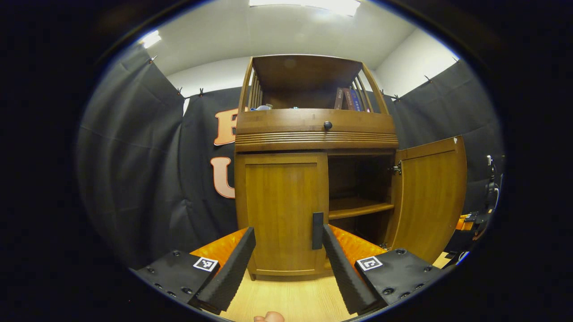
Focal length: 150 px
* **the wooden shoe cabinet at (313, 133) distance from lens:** 405 mm
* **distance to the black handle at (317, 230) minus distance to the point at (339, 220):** -347 mm
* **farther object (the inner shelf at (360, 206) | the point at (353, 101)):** the point at (353, 101)
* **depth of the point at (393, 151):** 402 mm
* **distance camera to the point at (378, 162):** 518 mm
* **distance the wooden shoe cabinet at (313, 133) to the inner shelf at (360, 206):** 355 mm
